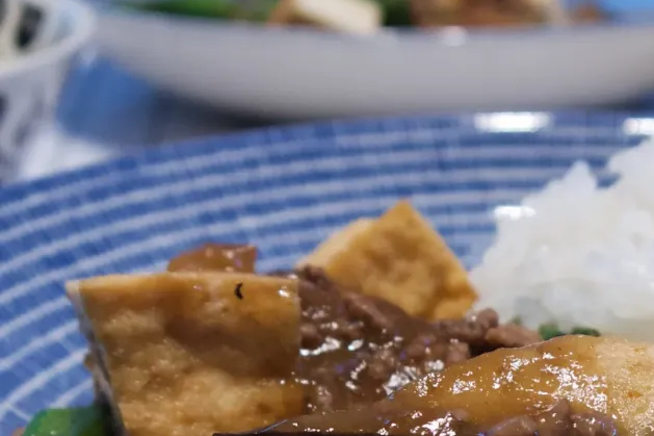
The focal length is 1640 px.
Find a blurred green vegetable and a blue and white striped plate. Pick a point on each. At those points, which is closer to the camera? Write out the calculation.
Blurred green vegetable: pixel (208, 4), depth ≈ 53.9 cm
Blue and white striped plate: pixel (427, 66), depth ≈ 43.2 cm
Comparison: 43.2 < 53.9
Closer to the camera: blue and white striped plate
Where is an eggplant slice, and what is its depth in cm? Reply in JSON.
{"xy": [553, 429], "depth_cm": 23.6}
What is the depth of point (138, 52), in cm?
45.7
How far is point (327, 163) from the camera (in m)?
0.389
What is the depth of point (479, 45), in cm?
42.5
